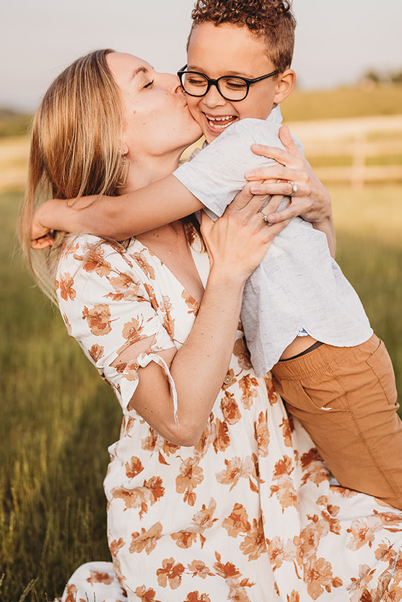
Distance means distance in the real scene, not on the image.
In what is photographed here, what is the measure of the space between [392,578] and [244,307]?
0.99 m

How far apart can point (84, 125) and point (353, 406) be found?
1.28 metres

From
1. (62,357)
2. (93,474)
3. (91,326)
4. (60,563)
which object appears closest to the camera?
(91,326)

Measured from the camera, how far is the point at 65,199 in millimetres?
2545

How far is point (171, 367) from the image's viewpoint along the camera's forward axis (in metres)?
2.20

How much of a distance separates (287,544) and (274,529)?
0.06 meters

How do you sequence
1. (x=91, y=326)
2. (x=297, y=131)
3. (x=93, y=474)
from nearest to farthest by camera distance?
(x=91, y=326) → (x=93, y=474) → (x=297, y=131)

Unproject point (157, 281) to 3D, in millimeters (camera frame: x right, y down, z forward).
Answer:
(-145, -66, 2482)

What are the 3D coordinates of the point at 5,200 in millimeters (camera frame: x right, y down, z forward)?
(-5886, -3053, 22418)

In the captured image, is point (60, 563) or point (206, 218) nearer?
point (206, 218)

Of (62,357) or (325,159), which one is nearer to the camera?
(62,357)

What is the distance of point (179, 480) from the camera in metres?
2.46

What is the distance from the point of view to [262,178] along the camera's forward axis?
2.31 metres

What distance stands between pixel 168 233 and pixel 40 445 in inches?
96.4

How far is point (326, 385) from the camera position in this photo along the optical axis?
2412mm

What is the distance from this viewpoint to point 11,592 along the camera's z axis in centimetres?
320

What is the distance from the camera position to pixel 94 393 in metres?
5.62

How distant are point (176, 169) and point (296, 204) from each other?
0.42 m

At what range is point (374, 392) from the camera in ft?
8.01

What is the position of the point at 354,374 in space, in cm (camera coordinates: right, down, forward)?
(50, 24, 240)

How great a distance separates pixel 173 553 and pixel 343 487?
2.17ft

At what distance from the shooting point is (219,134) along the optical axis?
2563mm

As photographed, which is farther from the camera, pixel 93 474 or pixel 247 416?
pixel 93 474
